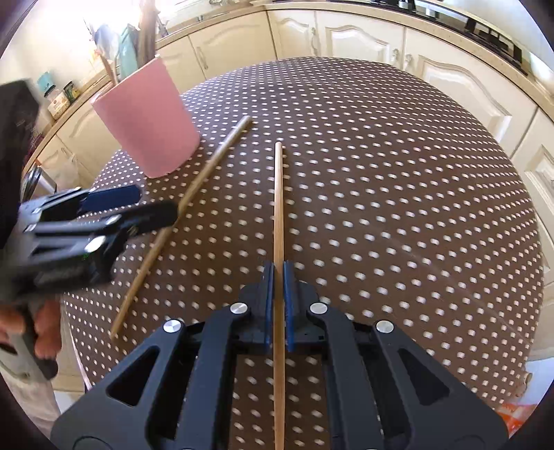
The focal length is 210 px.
depth reading for the dotted table at pixel 398,173 (millimeters): 151
the surface at 160,175 distance to camera (millimeters): 201
farther from lens, the surface at 162,235 or the surface at 389,231: surface at 162,235
the surface at 366,290 camera distance (millimeters): 114
the surface at 436,191 range from camera (millimeters): 137
depth to the surface at 409,108 (millimeters): 195
viewer distance to the surface at 204,162 (millimeters): 196
